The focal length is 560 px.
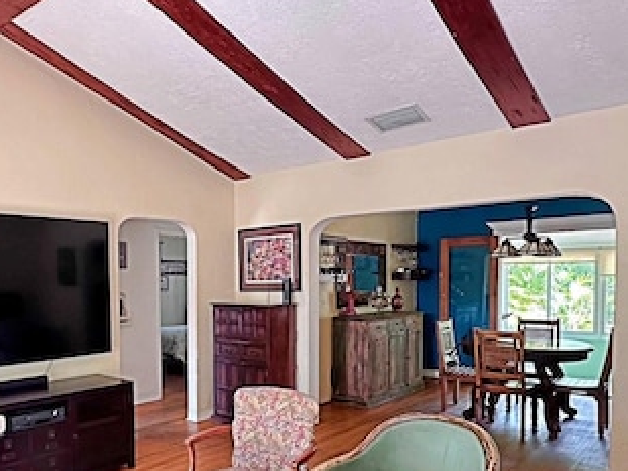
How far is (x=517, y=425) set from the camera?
565cm

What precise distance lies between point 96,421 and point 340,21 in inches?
118

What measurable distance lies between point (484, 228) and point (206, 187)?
4.00 meters

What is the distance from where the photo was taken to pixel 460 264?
318 inches

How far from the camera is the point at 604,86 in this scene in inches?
147

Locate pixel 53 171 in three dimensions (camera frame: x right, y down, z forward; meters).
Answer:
(-1.99, -0.48, 4.09)

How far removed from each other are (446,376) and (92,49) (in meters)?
4.50

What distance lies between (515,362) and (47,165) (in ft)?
13.9

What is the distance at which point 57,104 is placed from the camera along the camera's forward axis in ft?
13.7

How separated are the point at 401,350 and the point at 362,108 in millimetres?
3500

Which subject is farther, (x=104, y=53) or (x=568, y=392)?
(x=568, y=392)

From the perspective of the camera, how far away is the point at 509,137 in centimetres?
433

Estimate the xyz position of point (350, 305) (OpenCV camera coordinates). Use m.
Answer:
(0.39, 0.86, 6.68)

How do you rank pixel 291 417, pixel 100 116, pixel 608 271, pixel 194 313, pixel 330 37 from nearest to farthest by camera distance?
pixel 291 417, pixel 330 37, pixel 100 116, pixel 194 313, pixel 608 271

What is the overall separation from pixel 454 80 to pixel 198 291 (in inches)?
117

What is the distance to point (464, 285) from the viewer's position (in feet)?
26.4

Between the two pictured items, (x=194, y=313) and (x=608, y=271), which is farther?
(x=608, y=271)

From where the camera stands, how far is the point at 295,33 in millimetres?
3459

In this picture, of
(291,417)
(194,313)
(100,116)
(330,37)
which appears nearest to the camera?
(291,417)

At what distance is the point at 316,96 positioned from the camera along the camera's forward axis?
4.13 m

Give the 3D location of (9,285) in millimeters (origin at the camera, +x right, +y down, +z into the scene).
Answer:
(-2073, 336, 3507)

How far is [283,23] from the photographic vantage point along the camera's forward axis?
3.37 metres

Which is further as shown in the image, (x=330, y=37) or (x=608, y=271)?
(x=608, y=271)
